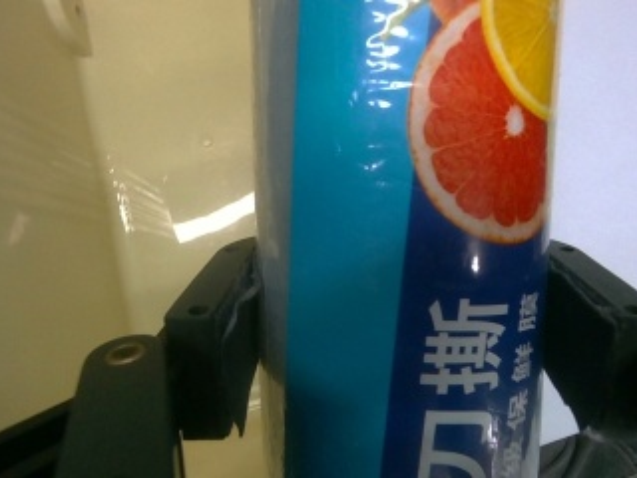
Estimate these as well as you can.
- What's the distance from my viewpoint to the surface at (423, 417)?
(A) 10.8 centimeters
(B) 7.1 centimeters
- B
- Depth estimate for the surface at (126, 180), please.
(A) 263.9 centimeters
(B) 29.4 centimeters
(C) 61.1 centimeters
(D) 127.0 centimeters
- B
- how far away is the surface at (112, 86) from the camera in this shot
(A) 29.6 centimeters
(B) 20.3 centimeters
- A
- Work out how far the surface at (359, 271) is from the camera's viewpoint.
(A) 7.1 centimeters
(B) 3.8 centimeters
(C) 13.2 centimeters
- A
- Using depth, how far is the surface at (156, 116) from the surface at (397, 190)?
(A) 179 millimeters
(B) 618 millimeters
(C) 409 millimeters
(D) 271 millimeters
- D
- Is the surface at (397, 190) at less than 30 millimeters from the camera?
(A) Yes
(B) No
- B
